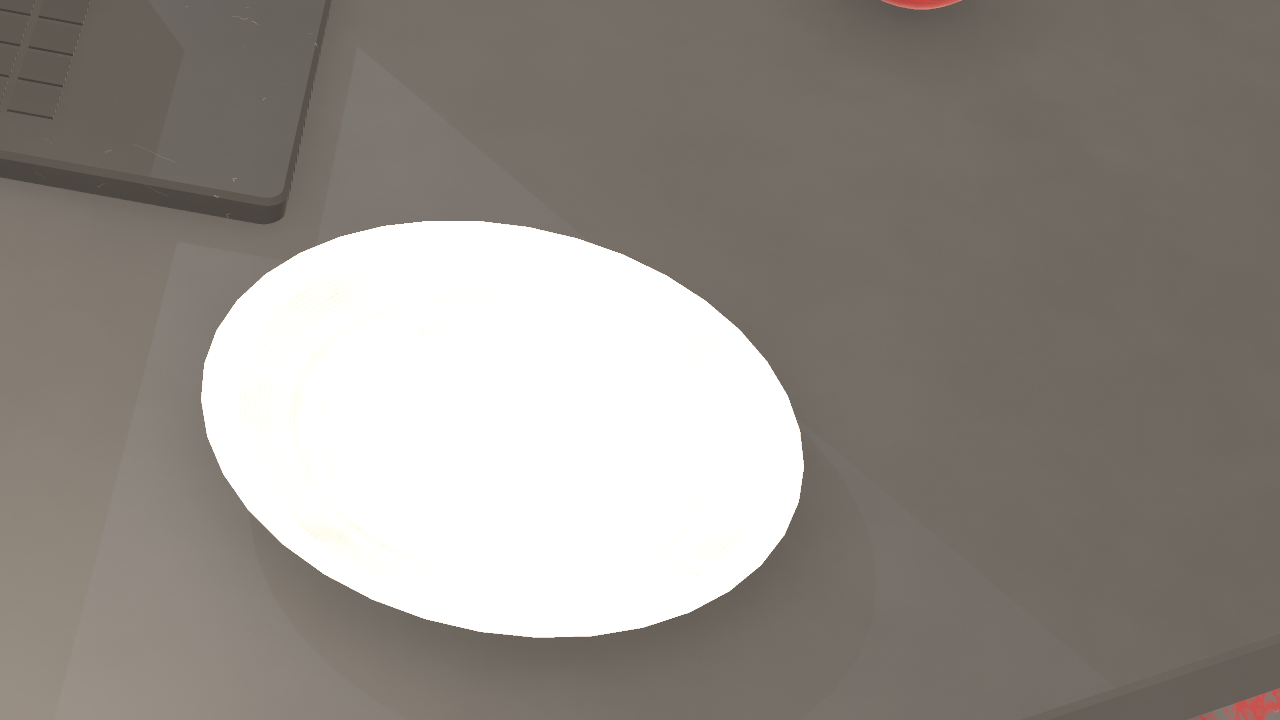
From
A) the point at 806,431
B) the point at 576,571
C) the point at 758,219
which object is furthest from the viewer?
the point at 758,219

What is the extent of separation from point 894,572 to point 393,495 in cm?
16.5

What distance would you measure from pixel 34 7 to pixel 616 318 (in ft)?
0.82

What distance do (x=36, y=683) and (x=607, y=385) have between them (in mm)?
235

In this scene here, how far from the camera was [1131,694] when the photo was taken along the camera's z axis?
107.4 cm

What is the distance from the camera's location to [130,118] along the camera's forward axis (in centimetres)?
117.4

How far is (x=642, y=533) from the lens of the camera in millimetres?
1076

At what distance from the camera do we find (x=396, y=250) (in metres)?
1.14

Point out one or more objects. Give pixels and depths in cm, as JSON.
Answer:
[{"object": "plate", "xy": [502, 429], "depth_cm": 110.1}]

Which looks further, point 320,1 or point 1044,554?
point 320,1

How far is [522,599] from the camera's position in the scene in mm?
1033

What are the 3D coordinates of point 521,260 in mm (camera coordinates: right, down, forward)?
(-41, -34, 1152)

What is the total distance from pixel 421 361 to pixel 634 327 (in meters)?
0.07

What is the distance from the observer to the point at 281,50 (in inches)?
48.04

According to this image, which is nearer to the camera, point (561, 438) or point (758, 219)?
point (561, 438)

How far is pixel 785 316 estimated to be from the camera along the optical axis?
117.9 cm

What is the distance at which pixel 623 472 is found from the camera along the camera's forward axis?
109.7 centimetres

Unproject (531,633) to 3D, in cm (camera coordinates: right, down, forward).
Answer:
(-3.3, 8.3, 101.5)
